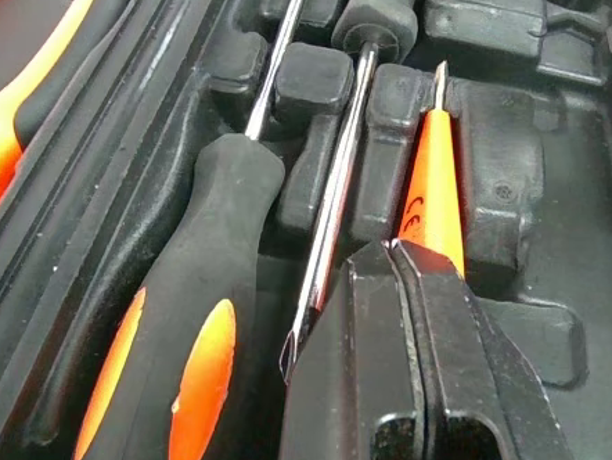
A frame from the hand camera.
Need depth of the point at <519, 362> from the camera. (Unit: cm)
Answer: About 7.5 centimetres.
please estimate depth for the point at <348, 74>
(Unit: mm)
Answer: Roughly 137 millimetres from the viewpoint.
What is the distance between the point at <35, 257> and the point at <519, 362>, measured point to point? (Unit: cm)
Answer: ~8.4 centimetres
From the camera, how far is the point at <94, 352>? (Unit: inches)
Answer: Depth: 3.9 inches.
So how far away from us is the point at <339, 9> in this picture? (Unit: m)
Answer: Close to 0.164 metres.
